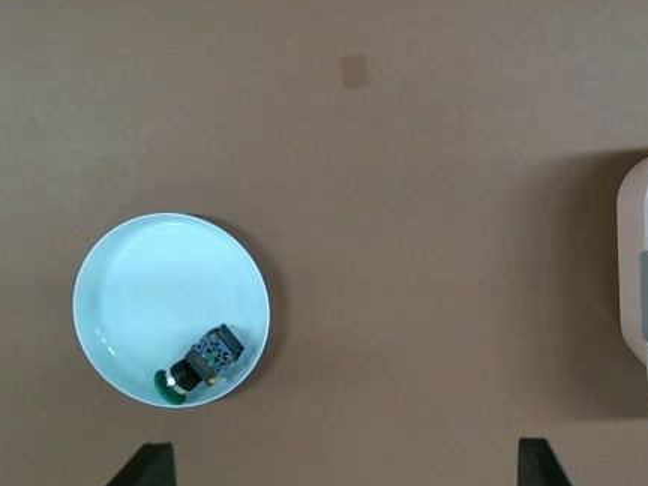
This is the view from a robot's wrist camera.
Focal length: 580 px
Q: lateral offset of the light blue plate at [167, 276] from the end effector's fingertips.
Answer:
199 millimetres left or so.
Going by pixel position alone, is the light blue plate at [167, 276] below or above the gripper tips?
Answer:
The light blue plate at [167, 276] appears above the gripper tips in the camera image.
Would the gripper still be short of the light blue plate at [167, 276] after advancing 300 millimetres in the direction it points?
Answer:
Yes.
